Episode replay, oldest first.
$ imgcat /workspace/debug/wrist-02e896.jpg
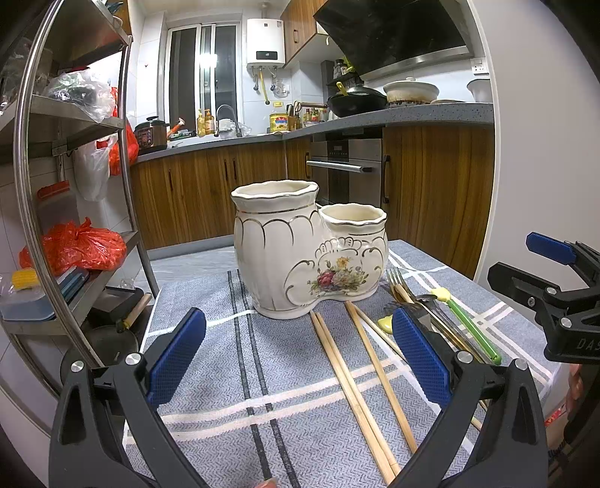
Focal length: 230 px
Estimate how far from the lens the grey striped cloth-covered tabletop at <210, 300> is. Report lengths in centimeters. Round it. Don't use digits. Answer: Twenty-six centimetres.
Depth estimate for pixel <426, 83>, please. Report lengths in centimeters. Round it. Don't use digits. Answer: Sixty-two centimetres.
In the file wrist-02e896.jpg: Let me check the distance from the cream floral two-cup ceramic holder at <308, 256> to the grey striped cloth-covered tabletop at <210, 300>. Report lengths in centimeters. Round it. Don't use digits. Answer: Fourteen centimetres.
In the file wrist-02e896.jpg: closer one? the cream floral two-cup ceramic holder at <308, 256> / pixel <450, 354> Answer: Pixel <450, 354>.
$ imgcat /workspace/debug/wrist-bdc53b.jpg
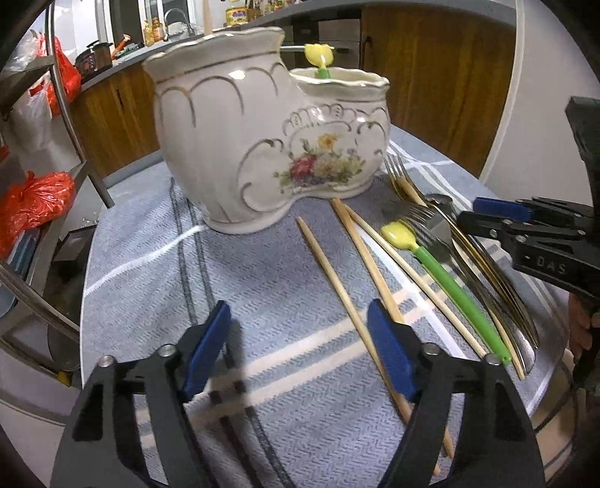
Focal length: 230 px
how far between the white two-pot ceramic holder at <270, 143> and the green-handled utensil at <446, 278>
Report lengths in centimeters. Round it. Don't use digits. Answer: Fourteen centimetres.
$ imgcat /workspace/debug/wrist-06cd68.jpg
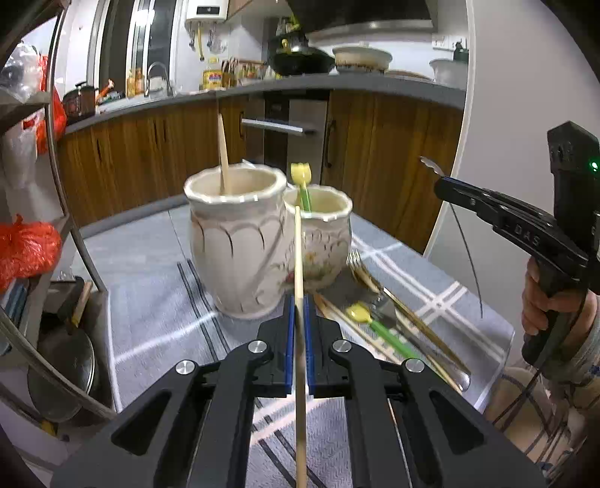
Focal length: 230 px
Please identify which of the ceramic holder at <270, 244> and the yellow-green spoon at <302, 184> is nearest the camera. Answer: The ceramic holder.
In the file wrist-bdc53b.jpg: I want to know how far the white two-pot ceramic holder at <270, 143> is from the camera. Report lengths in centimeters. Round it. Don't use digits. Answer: Eleven centimetres.
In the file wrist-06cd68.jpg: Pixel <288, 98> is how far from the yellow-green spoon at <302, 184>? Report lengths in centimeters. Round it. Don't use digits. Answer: Sixty-six centimetres.
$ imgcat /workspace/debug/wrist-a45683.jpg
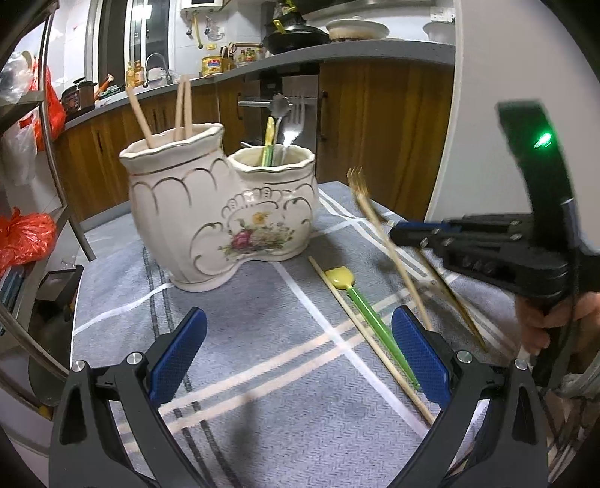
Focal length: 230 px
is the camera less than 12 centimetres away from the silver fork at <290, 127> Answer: No.
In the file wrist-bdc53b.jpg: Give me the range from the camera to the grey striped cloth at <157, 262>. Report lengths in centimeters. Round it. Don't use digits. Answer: Fifteen centimetres.
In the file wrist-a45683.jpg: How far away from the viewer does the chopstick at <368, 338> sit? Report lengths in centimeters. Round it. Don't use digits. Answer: Sixteen centimetres.
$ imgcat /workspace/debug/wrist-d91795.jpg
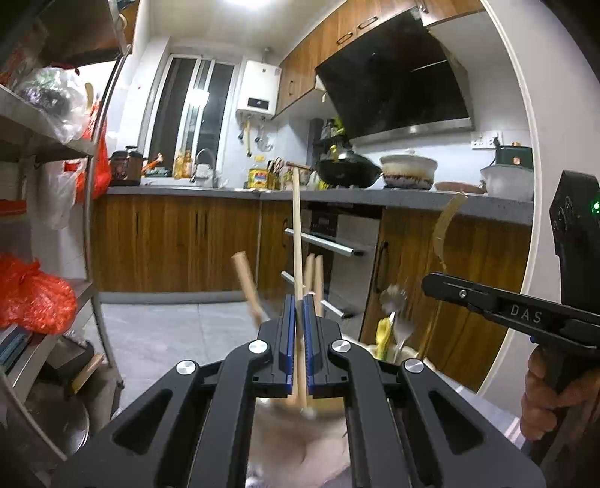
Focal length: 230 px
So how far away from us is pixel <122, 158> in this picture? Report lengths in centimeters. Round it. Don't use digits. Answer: One hundred thirteen centimetres.
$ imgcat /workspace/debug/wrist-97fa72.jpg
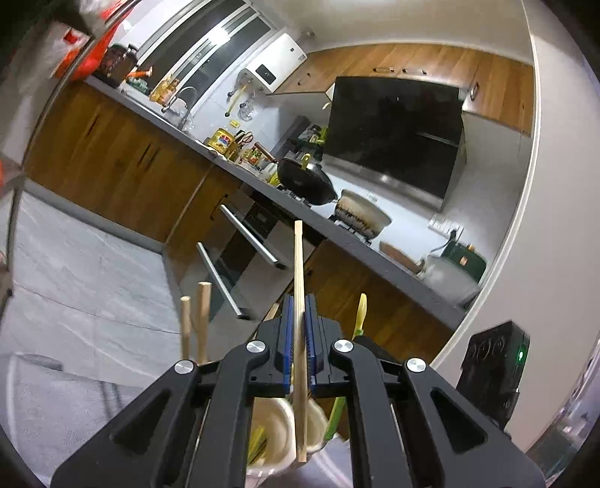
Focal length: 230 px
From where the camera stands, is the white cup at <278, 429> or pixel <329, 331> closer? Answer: Pixel <329, 331>.
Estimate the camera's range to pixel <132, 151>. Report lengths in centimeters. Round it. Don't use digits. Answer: One hundred centimetres.
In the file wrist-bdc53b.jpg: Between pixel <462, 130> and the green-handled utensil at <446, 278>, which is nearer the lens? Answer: The green-handled utensil at <446, 278>.
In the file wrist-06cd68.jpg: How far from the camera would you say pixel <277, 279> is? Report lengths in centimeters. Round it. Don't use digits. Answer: Twenty centimetres.
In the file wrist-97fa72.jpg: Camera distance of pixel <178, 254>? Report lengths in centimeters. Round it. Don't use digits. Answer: One hundred twenty-four centimetres.
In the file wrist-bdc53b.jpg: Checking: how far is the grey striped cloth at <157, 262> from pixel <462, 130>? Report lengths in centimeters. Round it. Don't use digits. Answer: Fifty-one centimetres.
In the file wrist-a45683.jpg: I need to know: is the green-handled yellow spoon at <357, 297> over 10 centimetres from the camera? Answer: Yes.
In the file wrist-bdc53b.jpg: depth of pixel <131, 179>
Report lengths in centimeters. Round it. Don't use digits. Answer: One hundred twenty-three centimetres.
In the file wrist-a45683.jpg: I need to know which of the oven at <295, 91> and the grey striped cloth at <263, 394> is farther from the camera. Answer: The oven.
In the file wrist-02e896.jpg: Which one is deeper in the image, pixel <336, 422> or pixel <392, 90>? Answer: Pixel <392, 90>.
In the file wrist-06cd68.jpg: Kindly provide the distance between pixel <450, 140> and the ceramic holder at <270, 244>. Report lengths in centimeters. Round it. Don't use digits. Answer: Forty-three centimetres.
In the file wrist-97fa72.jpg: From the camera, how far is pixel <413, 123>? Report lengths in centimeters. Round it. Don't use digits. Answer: Ninety-three centimetres.
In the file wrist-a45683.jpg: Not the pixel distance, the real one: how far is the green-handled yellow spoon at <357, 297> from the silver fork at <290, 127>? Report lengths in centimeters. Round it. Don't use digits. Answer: Nineteen centimetres.
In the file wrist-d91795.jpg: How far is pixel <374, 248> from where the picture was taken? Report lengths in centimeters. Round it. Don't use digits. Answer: Sixty-four centimetres.
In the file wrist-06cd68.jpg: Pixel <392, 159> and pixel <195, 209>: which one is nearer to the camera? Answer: Pixel <195, 209>.
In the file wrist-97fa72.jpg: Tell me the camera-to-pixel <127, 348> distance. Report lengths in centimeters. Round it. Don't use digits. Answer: Sixty-four centimetres.
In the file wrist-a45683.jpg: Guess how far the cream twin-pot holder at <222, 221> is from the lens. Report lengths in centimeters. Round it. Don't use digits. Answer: Sixteen centimetres.
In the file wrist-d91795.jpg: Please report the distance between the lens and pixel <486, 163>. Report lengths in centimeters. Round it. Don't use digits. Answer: Seventy-one centimetres.
